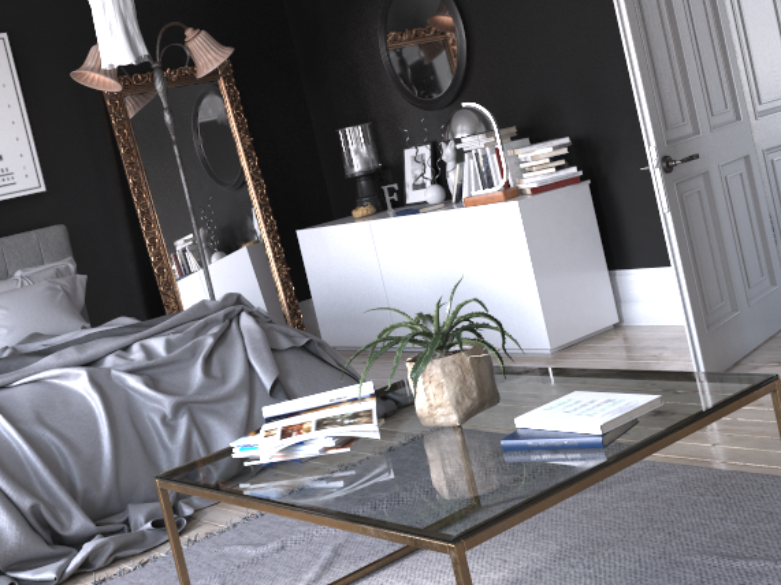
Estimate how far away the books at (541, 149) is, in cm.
700.4
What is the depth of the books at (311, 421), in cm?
334.7
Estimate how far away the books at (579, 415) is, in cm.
299.3
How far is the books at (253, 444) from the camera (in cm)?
339.7
